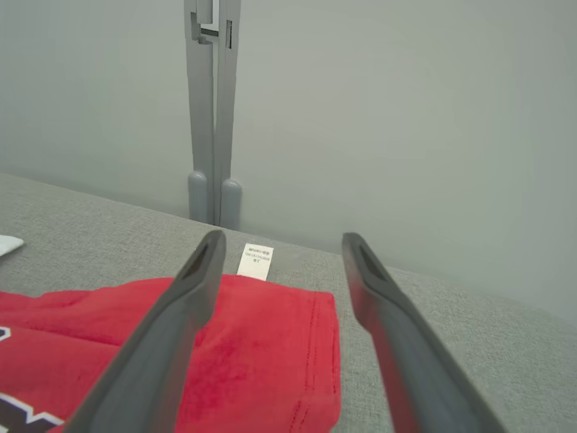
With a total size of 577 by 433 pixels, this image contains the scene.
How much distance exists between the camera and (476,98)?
16.82 inches

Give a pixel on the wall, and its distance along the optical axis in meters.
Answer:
(428, 119), 0.453 meters

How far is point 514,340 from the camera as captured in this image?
283 millimetres

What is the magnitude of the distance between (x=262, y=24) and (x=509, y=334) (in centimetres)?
46.2

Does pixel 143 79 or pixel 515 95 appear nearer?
pixel 515 95

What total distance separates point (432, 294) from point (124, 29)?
544 millimetres

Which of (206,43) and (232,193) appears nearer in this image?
(206,43)

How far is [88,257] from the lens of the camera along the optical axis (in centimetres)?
24.7

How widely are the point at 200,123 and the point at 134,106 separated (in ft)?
0.388

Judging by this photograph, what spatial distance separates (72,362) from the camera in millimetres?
166

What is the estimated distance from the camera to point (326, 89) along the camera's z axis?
0.443 meters

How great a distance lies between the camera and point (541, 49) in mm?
380

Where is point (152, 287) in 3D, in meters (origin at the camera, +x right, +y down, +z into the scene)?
(-0.107, 0.056, 0.228)

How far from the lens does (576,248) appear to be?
56.7cm

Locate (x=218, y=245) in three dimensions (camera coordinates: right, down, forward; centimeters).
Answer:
(-2.3, 0.9, 9.7)

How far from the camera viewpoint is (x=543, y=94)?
412mm

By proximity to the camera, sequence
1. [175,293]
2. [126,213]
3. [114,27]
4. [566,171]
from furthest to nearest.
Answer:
[566,171]
[114,27]
[126,213]
[175,293]

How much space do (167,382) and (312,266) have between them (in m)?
0.248
